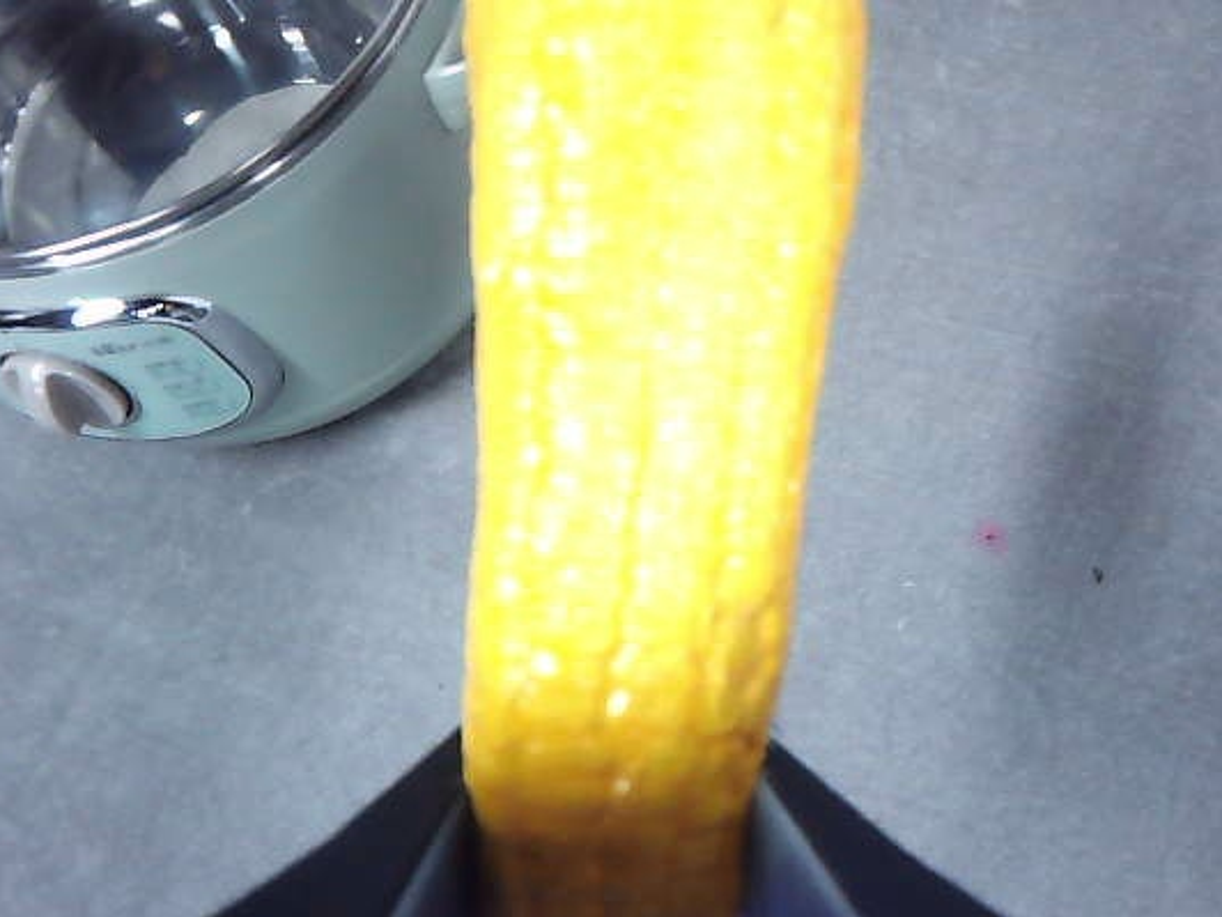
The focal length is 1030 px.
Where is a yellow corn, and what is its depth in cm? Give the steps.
Location: (648, 412)
Endpoints: (477, 524), (801, 525)
Apparent size = sqrt((801 - 477)^2 + (525 - 524)^2) = 324 px
Actual size: about 3.1 cm
Depth = focal length * actual size / apparent size = 1030 * 3.1 / 324 = 9.9 cm
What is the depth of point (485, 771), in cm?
10.7
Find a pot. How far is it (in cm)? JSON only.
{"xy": [329, 322], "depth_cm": 35.0}
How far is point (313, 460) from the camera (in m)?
0.417
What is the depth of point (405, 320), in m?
0.374
